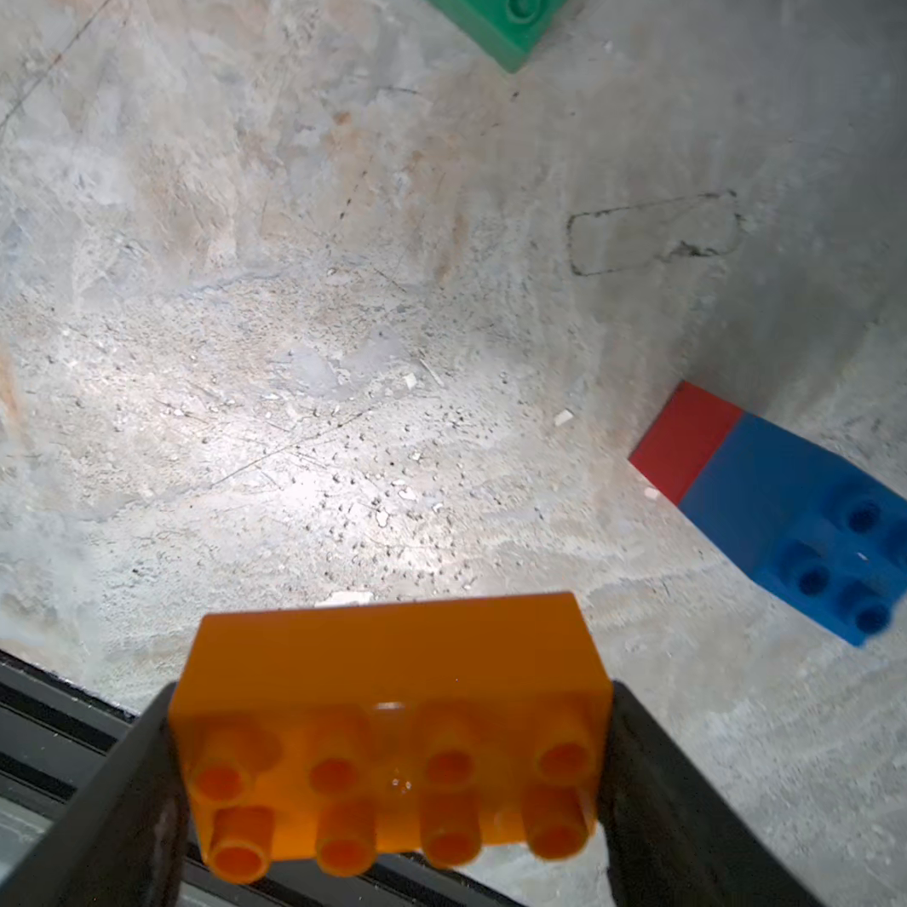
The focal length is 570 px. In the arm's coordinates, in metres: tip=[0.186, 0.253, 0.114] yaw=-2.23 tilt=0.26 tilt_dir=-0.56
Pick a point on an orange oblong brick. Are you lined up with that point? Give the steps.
Orange oblong brick: at (385, 663)
Spot straight below the gripper: (389, 717)
Gap right in the image ≈ -0.001 m
Gap up in the image ≈ 0.014 m
Image right, in the arm's axes = (cos(yaw), sin(yaw)) = (cos(-2.23), sin(-2.23)) = (-0.612, -0.790)
Image up, in the arm's axes = (-sin(yaw), cos(yaw)) = (0.790, -0.612)
Move = gap right × image right + gap up × image up = -0.001 × (-0.612, -0.790) + 0.014 × (0.790, -0.612) = (0.012, -0.008) m
New position = tip + move = (0.186, 0.253) + (0.012, -0.008) = (0.198, 0.245) m
Length of the move = √(0.012² + (-0.008)²) = 0.014 m
Lined up (within 0.02 m)? 0.014 < 0.02, so yes
